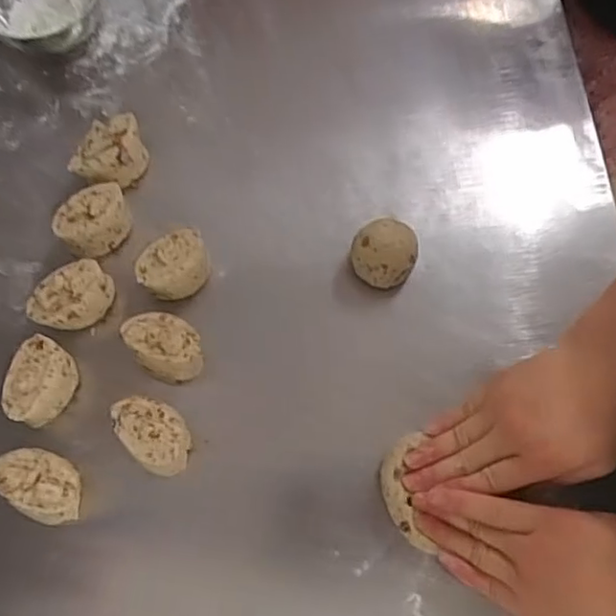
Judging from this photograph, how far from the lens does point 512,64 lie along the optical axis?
0.592 m

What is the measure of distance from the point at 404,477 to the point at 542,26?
452 mm

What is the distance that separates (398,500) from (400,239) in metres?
0.189

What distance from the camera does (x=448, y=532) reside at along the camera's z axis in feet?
1.402

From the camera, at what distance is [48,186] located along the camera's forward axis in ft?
1.740

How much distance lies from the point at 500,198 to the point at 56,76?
1.392ft

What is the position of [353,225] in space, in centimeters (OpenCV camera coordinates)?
(3.9, -7.2, 54.4)

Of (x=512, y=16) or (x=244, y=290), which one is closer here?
(x=244, y=290)

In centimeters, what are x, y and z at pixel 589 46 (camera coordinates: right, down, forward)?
(41.6, -38.7, 93.2)

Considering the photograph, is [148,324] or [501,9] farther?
[501,9]

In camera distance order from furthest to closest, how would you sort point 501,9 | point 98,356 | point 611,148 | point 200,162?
point 611,148, point 501,9, point 200,162, point 98,356

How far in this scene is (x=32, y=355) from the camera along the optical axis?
44.4cm

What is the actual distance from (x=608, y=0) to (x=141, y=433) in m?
1.025

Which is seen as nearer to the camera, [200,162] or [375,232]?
[375,232]

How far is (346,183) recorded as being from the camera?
550 millimetres

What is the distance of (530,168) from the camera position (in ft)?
1.860

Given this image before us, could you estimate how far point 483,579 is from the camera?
41.5cm

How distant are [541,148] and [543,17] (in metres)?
0.160

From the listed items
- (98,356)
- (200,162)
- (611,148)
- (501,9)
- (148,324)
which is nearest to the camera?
(148,324)

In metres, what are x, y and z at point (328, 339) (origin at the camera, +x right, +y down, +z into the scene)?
(0.016, 0.026, 0.516)

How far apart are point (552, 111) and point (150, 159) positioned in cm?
36.7

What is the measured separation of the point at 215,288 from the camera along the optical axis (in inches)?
20.23

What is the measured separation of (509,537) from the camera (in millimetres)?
405
